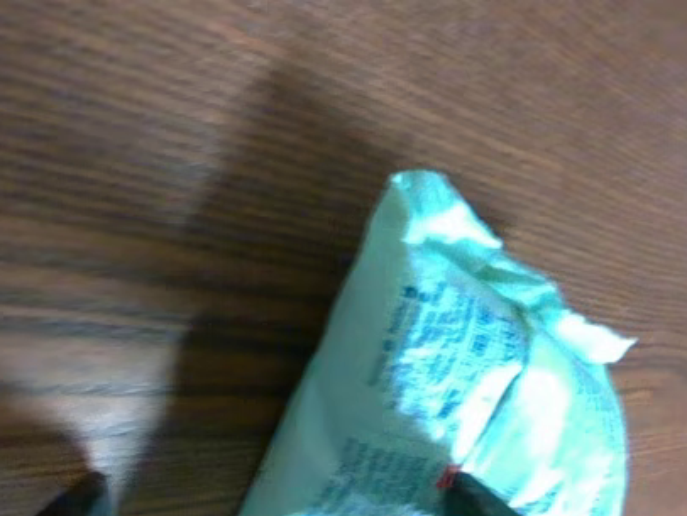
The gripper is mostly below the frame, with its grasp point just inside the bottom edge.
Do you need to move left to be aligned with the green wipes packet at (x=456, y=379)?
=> Nope.
